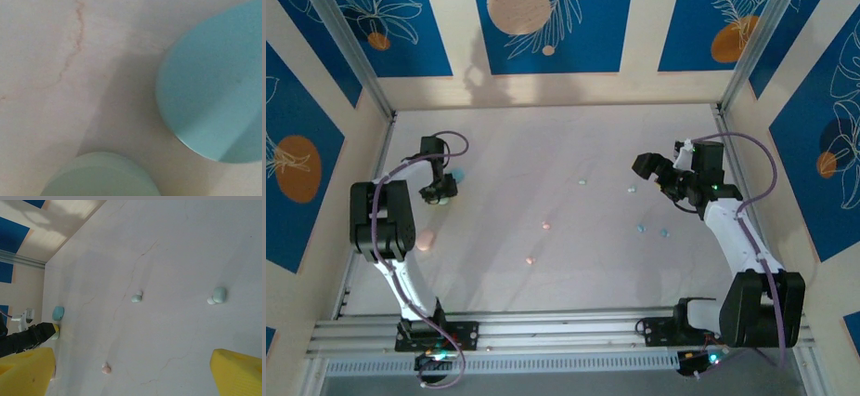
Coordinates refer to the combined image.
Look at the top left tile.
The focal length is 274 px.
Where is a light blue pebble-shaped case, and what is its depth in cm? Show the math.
Location: (249, 90)
Edge pixels: (236, 6), (236, 163)
Apparent size = 163 - 6 = 157 px
Physical size ≈ 3.9 cm
Distance from the camera = focal length · physical size / apparent size = 274 · 3.9 / 157 = 6.8 cm
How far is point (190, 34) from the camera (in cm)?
6.8
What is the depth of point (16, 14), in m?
0.095
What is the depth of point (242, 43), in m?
0.065
